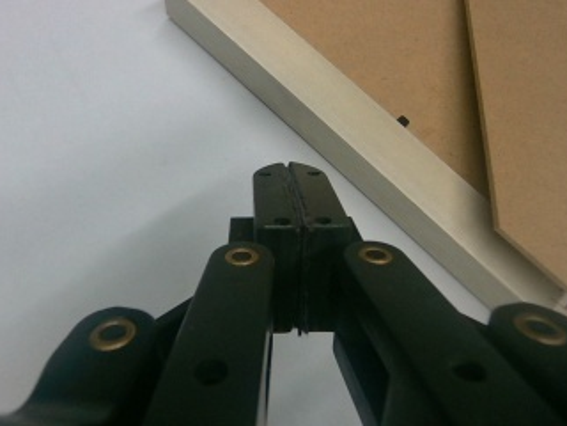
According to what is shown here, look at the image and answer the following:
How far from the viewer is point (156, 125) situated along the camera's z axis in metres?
0.150

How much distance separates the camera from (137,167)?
0.143 m

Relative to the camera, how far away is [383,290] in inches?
2.70

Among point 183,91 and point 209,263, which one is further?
point 183,91

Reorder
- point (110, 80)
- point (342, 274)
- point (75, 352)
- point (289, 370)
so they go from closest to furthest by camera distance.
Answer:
point (75, 352) < point (342, 274) < point (289, 370) < point (110, 80)

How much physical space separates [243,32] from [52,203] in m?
0.101

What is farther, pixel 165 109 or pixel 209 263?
pixel 165 109

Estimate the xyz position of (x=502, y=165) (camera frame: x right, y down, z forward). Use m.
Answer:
(0.088, -0.019, 0.160)

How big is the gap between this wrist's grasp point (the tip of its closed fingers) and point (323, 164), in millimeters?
59

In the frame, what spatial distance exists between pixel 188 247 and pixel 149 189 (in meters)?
0.027

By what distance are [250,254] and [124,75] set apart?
0.116 meters

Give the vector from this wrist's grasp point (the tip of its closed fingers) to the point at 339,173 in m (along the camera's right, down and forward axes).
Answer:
(0.025, -0.012, 0.054)

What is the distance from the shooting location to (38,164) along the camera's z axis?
136 millimetres

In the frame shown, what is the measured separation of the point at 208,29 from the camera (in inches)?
6.28

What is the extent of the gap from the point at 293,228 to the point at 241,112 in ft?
0.304

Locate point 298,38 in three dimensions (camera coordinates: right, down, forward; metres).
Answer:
(0.006, -0.075, 0.166)

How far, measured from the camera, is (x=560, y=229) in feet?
0.501

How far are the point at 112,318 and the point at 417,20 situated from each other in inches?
7.83

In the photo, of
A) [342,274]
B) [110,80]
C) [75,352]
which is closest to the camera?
[75,352]

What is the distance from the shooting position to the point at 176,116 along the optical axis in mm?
153

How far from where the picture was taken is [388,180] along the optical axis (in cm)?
15.2

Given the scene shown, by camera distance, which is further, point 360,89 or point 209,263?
point 360,89

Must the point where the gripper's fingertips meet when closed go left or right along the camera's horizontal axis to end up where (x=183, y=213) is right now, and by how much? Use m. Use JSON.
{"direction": "left", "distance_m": 0.036}

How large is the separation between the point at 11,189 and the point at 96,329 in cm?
10.3

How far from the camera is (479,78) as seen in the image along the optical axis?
0.579ft

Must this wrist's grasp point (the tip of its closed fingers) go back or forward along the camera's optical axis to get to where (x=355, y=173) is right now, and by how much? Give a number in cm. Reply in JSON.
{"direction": "forward", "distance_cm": 5.0}

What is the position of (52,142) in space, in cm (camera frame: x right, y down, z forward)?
(-8.7, -2.6, 14.0)
